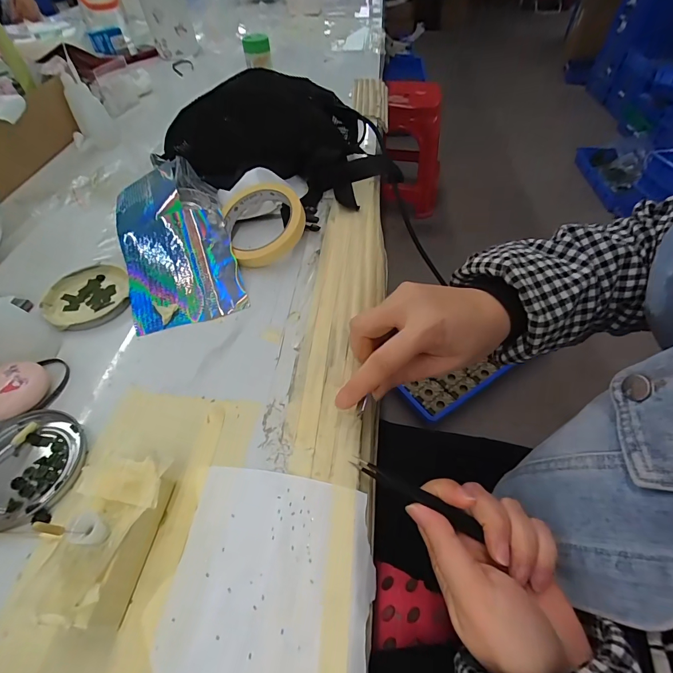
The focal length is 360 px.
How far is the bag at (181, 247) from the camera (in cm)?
35.6
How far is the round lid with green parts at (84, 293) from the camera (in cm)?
34.3
